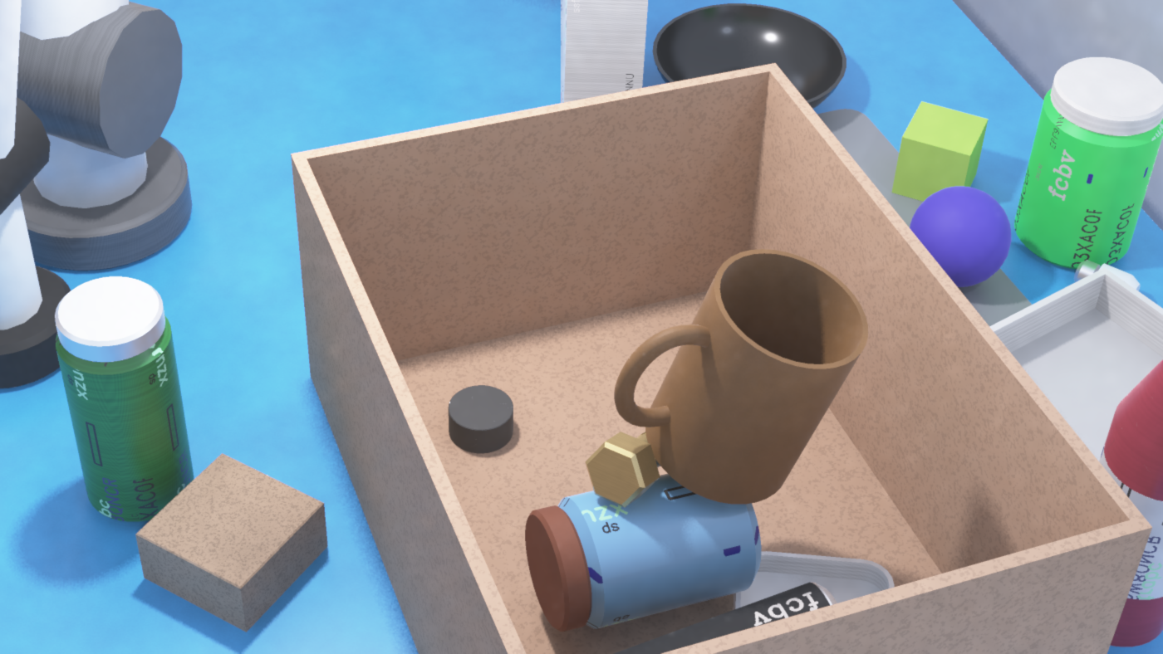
Query: What's the camera's distance to the mug at (741,389) in cm? Return JSON.
Result: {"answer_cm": 88.1}
Query: Is point (739,80) located more distant from the camera compared to the bolt at (623,468)? Return JSON.
Result: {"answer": true}
Query: Of the jar at (1091,162) and point (890,225), which one is farther from the camera? Return JSON.
Result: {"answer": "jar at (1091,162)"}
